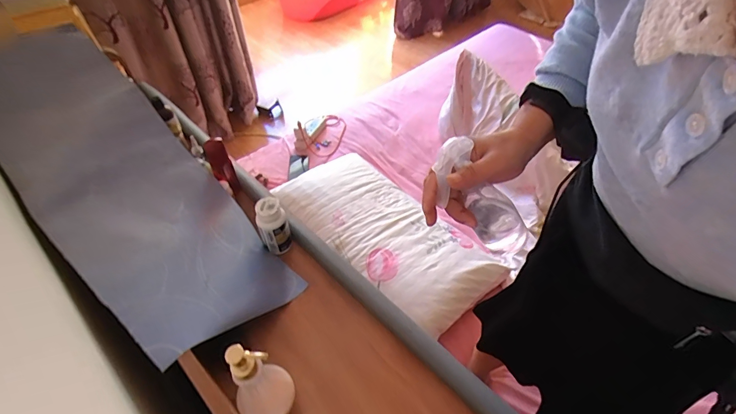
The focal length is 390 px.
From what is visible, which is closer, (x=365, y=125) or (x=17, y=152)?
(x=17, y=152)

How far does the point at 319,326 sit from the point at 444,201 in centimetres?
33.4

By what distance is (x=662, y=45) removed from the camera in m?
0.214

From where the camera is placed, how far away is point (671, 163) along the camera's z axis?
0.230 meters

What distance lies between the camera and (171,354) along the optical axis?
1.563 feet

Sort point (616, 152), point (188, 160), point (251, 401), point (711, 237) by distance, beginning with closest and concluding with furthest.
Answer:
point (711, 237) < point (616, 152) < point (251, 401) < point (188, 160)

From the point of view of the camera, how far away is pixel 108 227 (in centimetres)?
60.7

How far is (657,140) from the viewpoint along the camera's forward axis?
0.247m

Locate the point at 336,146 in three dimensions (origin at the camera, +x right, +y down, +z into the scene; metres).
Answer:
(-0.131, -0.246, 1.582)

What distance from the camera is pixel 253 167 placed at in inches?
59.08

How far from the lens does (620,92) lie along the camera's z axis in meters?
0.276

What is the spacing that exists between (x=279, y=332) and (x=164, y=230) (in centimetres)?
25.1

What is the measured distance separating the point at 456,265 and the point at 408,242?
6.05 inches

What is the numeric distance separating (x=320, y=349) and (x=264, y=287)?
13.2 cm

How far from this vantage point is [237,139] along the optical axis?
7.077 feet

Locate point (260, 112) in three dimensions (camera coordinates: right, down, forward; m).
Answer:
(-0.643, -0.562, 2.308)

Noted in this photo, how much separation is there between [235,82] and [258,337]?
1786mm

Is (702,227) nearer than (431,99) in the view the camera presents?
Yes

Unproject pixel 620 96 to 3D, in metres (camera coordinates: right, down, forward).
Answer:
(0.180, -0.079, 0.276)

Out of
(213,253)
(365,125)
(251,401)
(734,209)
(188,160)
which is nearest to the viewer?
(734,209)

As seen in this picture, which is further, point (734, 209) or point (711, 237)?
point (711, 237)

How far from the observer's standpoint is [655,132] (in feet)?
0.809

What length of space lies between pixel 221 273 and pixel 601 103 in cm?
53.1
